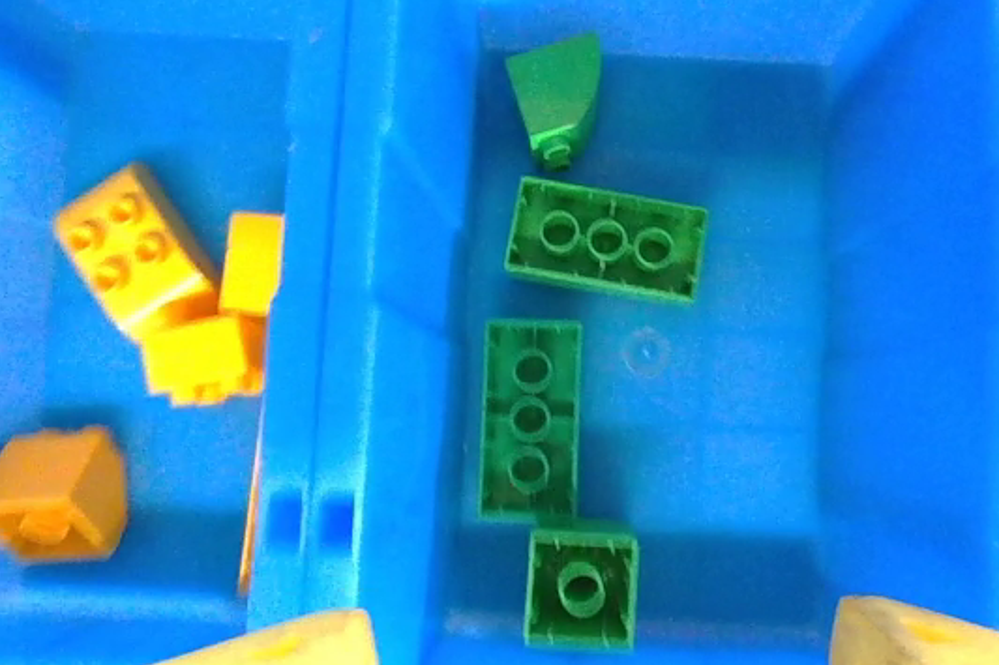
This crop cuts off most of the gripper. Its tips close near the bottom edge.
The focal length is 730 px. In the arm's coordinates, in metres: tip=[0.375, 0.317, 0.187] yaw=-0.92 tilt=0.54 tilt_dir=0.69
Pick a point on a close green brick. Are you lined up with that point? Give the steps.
Close green brick: pixel (581, 572)
Where the gripper would land: (610, 517)
Error right in the image ~ -0.008 m
Error up in the image ~ -0.014 m
Image right, in the arm's axes = (cos(yaw), sin(yaw)) = (cos(-0.92), sin(-0.92)) = (0.606, -0.796)
Image up, in the arm's axes = (-sin(yaw), cos(yaw)) = (0.796, 0.606)
Move = error right * image right + error up * image up = -0.008 * (0.606, -0.796) + (-0.014) * (0.796, 0.606) = (-0.016, -0.002) m
Target = tip + move = (0.375, 0.317) + (-0.016, -0.002) = (0.359, 0.315) m
Distance to move = sqrt((-0.016)**2 + (-0.002)**2) = 0.016 m
Lined up (within 0.02 m)? 0.016 < 0.02, so yes
